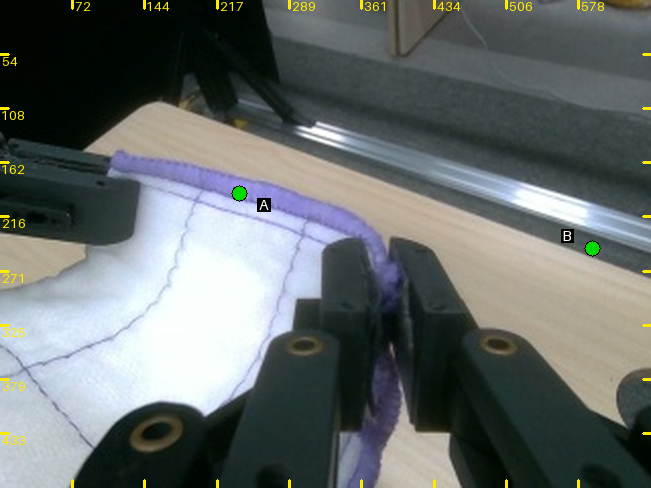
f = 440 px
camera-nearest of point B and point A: point A
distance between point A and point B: 1093 mm
